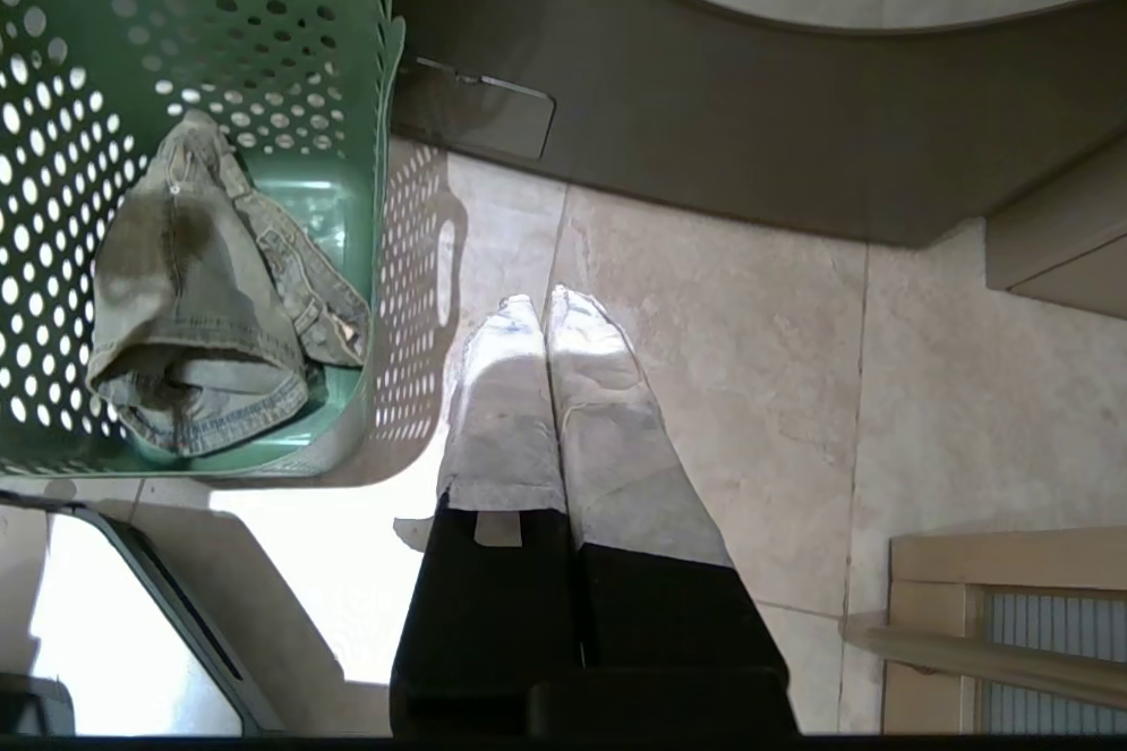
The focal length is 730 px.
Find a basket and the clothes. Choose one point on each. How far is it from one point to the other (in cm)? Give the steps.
Basket: pixel (16, 308), depth ≈ 49.4 cm
Clothes: pixel (207, 308), depth ≈ 56.9 cm
Gap in the image plane ≈ 10.4 cm
Depth gap = 56.9 − 49.4 = 7.5 cm
Straight-line distance = √(gap in the image plane² + depth gap²) = √(10.4² + 7.5²) = 12.8 cm
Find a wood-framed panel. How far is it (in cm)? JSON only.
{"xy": [1058, 616], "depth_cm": 49.7}
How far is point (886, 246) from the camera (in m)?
0.763
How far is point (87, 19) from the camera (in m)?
0.547
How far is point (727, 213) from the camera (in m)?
0.762
